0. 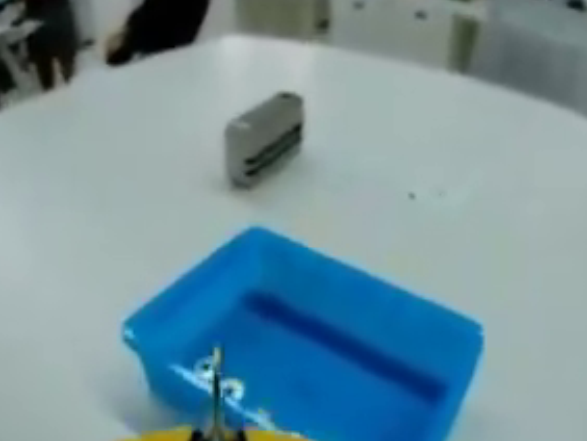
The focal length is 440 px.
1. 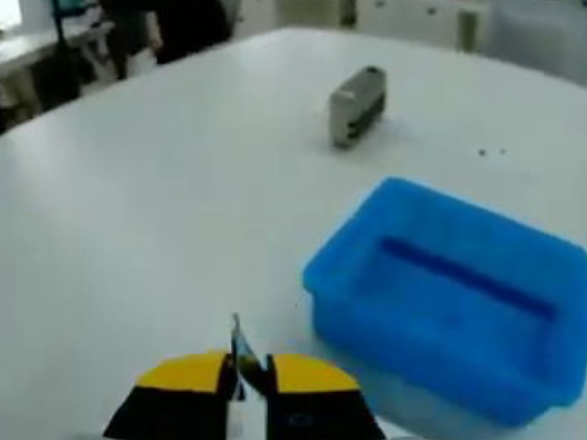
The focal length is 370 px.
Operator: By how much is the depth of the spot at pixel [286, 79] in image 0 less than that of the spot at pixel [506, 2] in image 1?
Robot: 29.1cm
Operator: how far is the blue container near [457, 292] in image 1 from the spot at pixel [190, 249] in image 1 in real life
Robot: 20.8cm
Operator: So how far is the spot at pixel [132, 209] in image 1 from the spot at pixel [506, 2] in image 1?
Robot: 146.9cm
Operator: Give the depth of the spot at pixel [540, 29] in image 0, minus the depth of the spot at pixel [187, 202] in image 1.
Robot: 83.1cm
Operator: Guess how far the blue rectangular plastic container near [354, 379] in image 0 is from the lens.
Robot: 26.2cm
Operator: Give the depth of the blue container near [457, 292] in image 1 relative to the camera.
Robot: 24.4cm
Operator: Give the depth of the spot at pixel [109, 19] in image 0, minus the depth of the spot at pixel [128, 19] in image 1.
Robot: 151.3cm
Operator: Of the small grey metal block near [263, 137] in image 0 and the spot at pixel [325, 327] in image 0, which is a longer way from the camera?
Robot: the small grey metal block near [263, 137] in image 0
